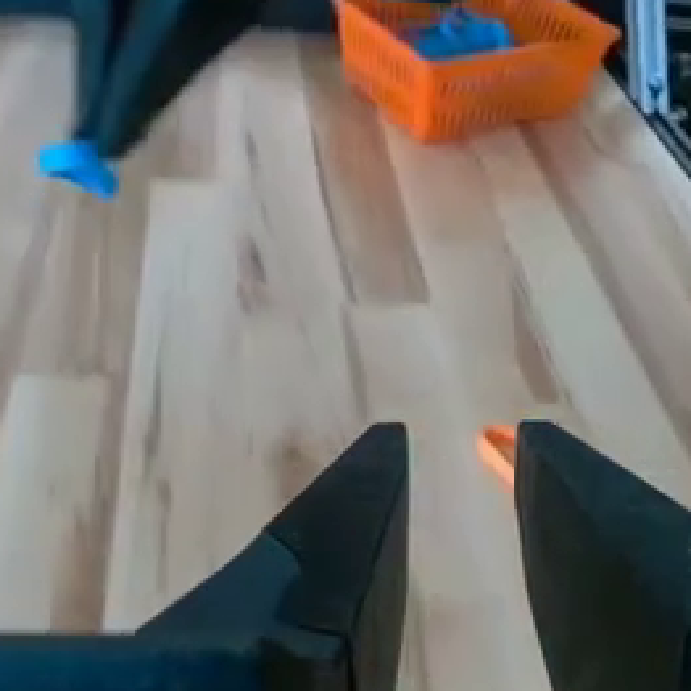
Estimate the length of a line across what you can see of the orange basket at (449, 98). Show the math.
Actual size ≈ 16.4 cm
Edge pixels: (344, 68), (607, 48)
Size in pixels = √((607 − 344)² + (68 − 48)²) = 264 px
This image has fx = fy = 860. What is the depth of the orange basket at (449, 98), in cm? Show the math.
Depth = focal length × actual size ÷ size in pixels = 860 × 16.4 ÷ 264 = 53.4 cm
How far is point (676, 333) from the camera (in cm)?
40.1
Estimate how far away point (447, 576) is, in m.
0.287
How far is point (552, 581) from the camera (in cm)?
8.9
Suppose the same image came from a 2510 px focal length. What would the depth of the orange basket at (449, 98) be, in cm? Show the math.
Depth = focal length × actual size ÷ size in pixels = 2510 × 16.4 ÷ 264 = 155.9 cm
